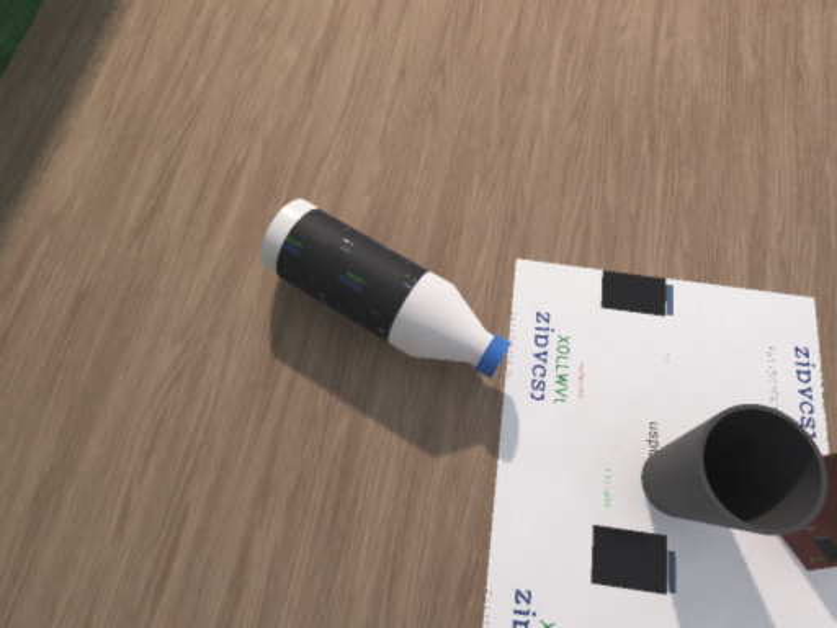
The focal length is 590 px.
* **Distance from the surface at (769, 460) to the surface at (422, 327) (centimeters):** 23.1 cm
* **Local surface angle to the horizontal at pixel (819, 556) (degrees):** 70°
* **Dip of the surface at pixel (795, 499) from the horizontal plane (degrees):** 85°
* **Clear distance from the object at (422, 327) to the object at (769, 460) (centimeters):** 12.2 cm
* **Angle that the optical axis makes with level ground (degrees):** 70°
